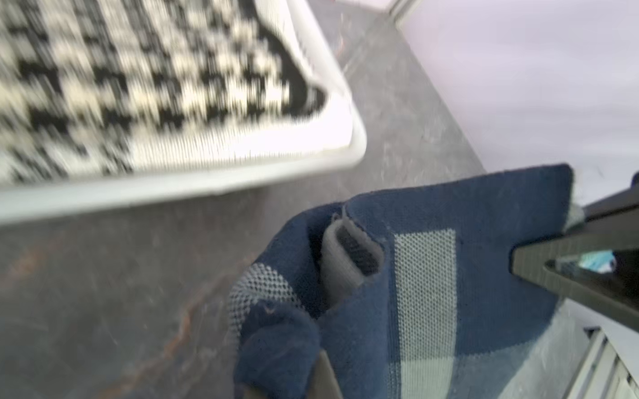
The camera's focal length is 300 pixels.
Where along the depth axis is pixel (440, 160), counting from the camera?
0.550m.
Where along the depth axis is pixel (12, 264), counting from the camera?
0.179m.
Where along the depth axis is pixel (195, 240), counting from the camera?
0.255m.
